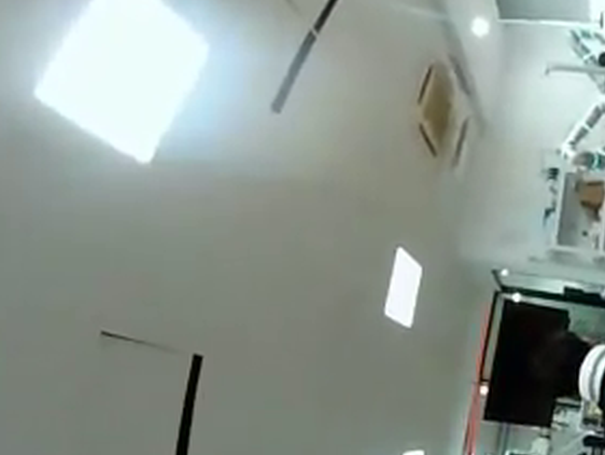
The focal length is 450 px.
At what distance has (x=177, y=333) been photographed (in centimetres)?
194.5

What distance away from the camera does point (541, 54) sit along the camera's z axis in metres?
5.08

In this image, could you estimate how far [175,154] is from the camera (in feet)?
6.24

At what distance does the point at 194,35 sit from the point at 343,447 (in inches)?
113.33

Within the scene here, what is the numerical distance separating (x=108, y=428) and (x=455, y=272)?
414.5 cm

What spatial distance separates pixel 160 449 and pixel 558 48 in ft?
19.52

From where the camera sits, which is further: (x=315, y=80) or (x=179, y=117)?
(x=315, y=80)

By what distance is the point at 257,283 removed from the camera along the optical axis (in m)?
2.38

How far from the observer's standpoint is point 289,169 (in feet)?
8.32

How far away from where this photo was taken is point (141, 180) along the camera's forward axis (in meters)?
1.77

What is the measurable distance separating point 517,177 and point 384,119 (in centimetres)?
227.9

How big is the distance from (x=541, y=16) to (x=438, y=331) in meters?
4.46

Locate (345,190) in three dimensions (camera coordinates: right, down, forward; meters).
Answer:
(0.275, -0.240, 3.016)

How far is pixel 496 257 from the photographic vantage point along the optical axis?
465.9 centimetres

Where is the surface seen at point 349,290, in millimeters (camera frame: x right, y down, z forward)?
(333, 436, 3150)

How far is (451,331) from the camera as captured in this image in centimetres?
491.1

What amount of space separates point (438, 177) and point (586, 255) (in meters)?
1.65

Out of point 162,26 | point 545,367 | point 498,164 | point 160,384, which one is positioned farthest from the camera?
point 498,164

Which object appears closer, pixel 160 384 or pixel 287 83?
pixel 160 384

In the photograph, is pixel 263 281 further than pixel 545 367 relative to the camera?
Yes

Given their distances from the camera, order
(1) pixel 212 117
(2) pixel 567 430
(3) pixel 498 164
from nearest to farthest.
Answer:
(1) pixel 212 117, (2) pixel 567 430, (3) pixel 498 164

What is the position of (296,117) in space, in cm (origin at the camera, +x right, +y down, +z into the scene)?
(-6.8, -61.6, 253.6)

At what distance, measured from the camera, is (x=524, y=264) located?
448.2 cm
